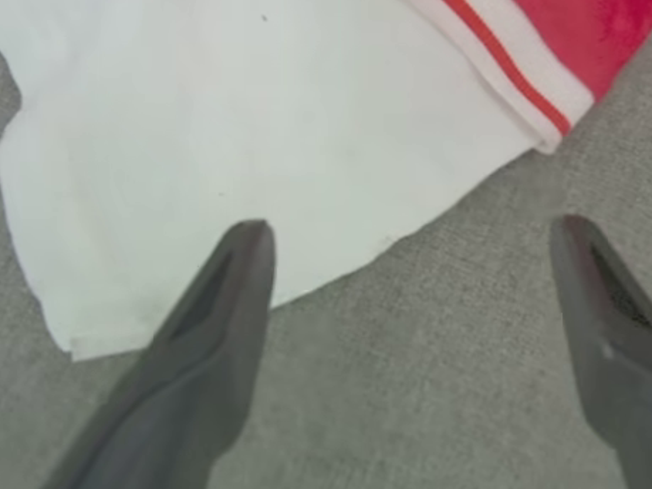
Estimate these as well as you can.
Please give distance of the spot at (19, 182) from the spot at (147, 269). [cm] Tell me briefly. Straight line: 4.5 centimetres.
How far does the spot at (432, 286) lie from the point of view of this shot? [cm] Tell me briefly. About 17.8 centimetres from the camera.
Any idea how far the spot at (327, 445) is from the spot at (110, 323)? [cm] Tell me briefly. 6.3 centimetres or so.
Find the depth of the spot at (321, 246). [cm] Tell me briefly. Around 18.3 centimetres.
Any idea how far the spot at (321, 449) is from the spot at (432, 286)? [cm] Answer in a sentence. It's about 4.7 centimetres.
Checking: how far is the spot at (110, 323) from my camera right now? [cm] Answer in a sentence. The camera is 19.2 centimetres from the spot at (110, 323).
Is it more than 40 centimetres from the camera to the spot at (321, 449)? no
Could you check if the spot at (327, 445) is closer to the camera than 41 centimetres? yes
